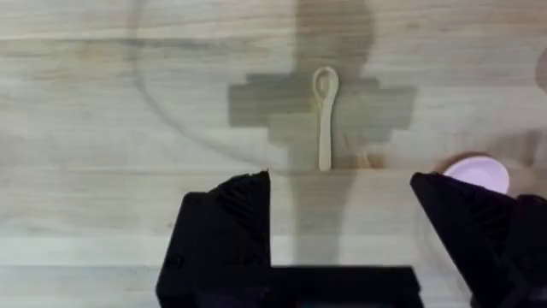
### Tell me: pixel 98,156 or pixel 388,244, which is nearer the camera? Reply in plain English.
Closer: pixel 98,156

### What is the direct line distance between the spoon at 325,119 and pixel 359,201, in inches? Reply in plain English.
The distance is about 4.3 inches.

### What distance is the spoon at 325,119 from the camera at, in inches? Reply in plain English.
12.7 inches from the camera.

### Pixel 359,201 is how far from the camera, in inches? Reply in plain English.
Close to 14.3 inches.

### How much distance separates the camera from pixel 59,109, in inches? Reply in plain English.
It's 12.5 inches away.

